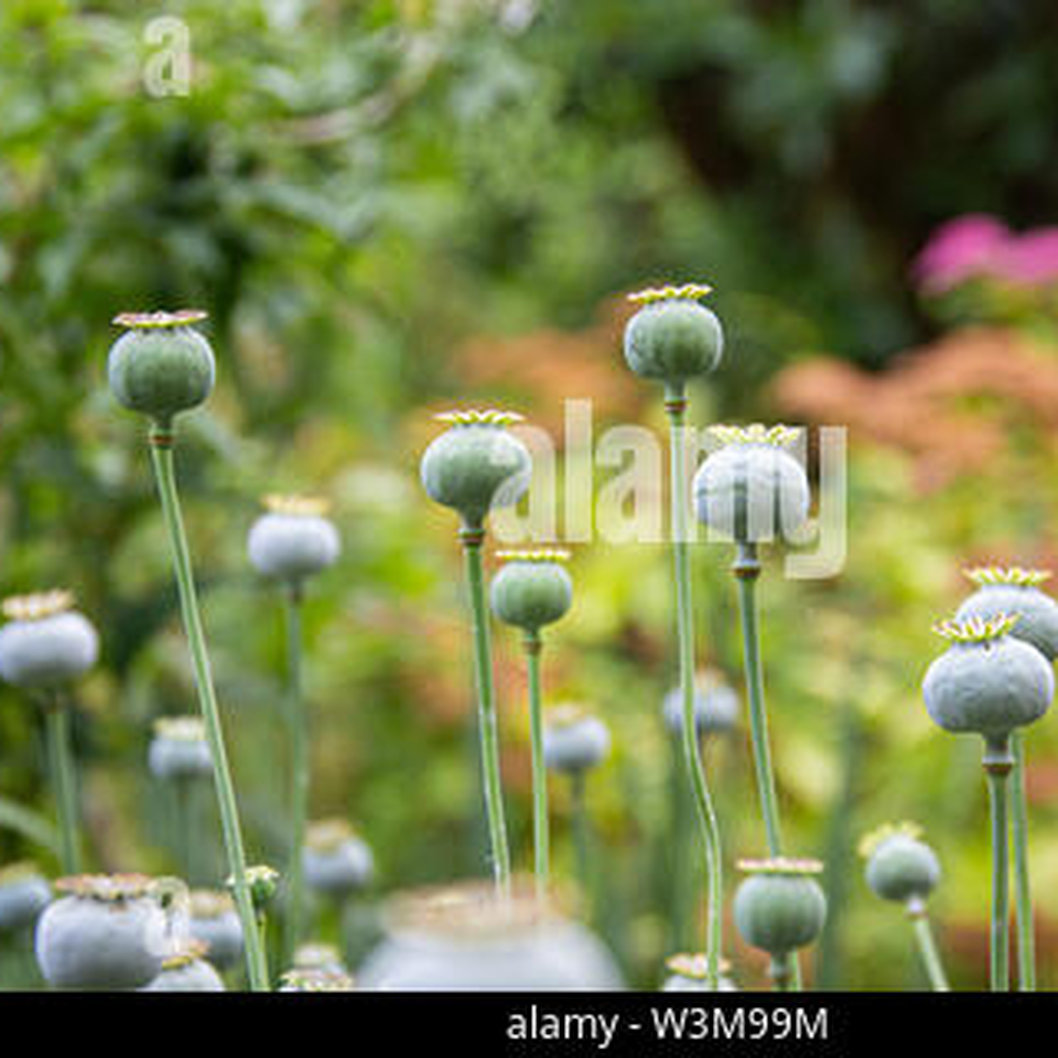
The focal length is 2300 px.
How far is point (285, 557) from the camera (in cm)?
85.0
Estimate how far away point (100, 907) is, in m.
0.67
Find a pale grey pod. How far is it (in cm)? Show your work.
Location: (100, 943)
Edges: (38, 947), (163, 940)
Span in the image = sqrt((163 - 38)^2 + (947 - 940)^2) = 125 px
True span ≈ 3.6 cm
Distance from the camera = focal length * true span / span in the image = 2300 * 3.6 / 125 = 66.2 cm
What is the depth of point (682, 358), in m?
0.69
